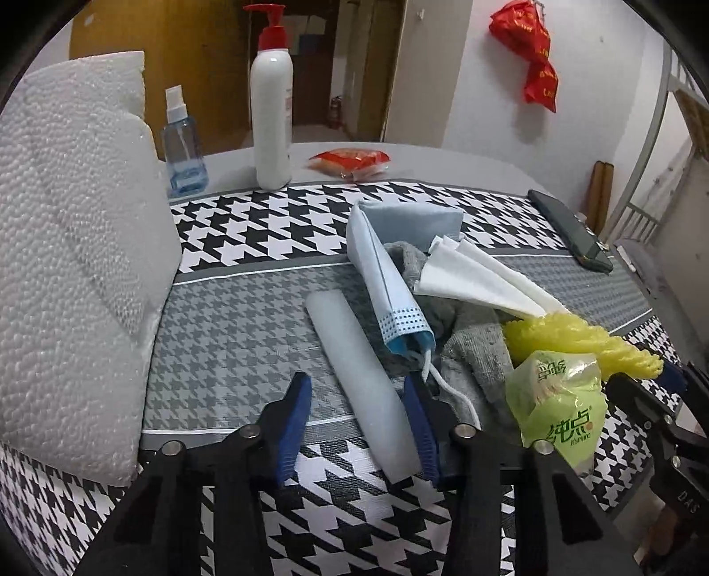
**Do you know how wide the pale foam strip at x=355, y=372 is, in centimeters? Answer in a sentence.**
A gripper closing on the pale foam strip at x=355, y=372 needs an opening of about 2.3 centimeters.

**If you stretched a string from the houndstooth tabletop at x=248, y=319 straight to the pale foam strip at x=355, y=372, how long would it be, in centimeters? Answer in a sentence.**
A straight line from the houndstooth tabletop at x=248, y=319 to the pale foam strip at x=355, y=372 would be 7.1 centimeters long.

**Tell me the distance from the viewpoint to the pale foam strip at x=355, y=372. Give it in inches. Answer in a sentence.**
The estimated depth of the pale foam strip at x=355, y=372 from the camera is 5.1 inches.

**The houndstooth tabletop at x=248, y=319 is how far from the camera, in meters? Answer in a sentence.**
Looking through the camera, the houndstooth tabletop at x=248, y=319 is about 0.151 meters away.

